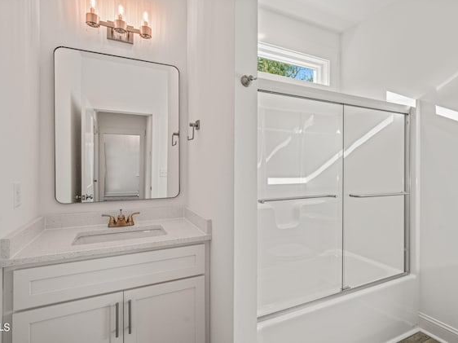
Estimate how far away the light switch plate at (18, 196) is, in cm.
135.7
